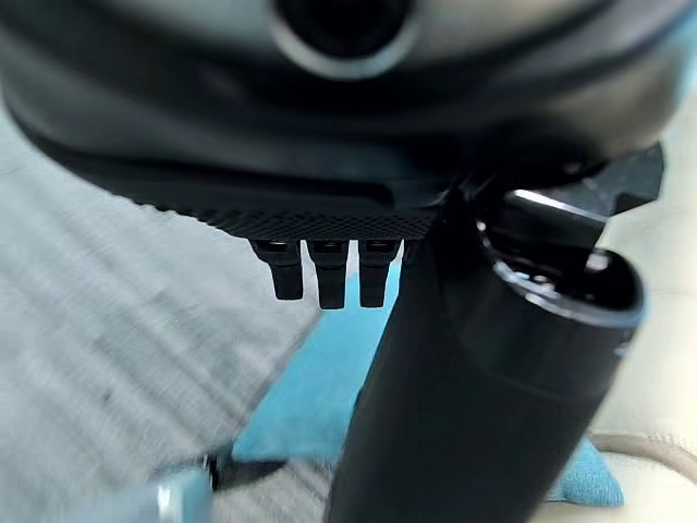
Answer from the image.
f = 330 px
The depth offset of the surface at (259, 236) relative to the surface at (610, 368) is 26 mm.
The depth offset of the surface at (110, 464) relative to the surface at (403, 399) is 425 mm.
The depth offset of the surface at (76, 430) relative to the surface at (668, 69) is 459 mm.
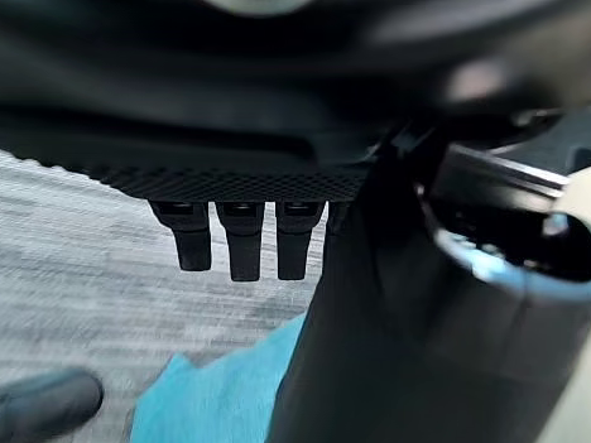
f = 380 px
The depth offset of the surface at (154, 188) relative to the surface at (169, 129) is 33 mm.
